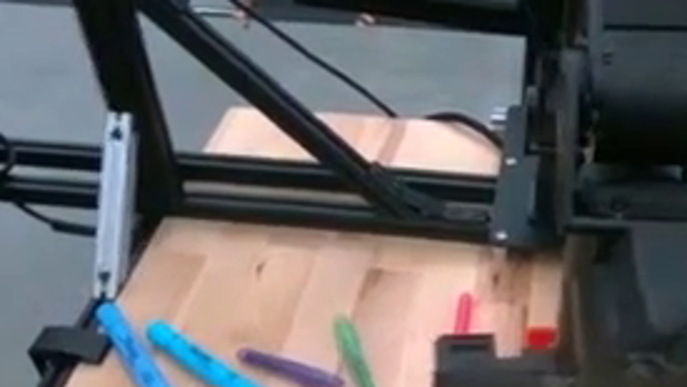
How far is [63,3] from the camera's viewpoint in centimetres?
311.9

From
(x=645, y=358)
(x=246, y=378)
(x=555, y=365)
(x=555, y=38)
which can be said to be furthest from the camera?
(x=555, y=38)

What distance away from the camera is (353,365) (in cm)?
60.5

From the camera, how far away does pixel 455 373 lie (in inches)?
16.04

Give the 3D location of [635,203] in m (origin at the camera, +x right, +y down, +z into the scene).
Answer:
(0.115, 0.004, 0.309)

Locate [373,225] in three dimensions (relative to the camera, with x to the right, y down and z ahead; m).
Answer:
(0.028, 0.030, 0.722)

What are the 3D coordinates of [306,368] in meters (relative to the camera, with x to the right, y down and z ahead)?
(-0.027, 0.131, 0.601)

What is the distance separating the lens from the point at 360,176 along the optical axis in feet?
2.286

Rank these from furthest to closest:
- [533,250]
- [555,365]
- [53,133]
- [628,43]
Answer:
1. [53,133]
2. [533,250]
3. [555,365]
4. [628,43]

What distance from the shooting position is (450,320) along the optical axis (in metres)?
0.633

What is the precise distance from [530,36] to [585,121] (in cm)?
68.8

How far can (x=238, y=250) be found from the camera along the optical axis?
72.4 centimetres

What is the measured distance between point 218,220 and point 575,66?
0.490 metres

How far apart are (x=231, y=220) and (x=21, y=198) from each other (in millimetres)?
207

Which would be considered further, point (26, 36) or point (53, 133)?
point (26, 36)

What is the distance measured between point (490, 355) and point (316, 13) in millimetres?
717

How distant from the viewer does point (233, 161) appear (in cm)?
79.5

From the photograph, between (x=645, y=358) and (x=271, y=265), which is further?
(x=271, y=265)

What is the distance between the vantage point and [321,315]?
65.1cm

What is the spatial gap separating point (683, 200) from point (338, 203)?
1.494 feet

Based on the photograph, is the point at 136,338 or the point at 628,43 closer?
the point at 628,43

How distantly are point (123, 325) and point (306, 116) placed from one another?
0.726 feet

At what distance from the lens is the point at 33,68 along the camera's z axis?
2747mm
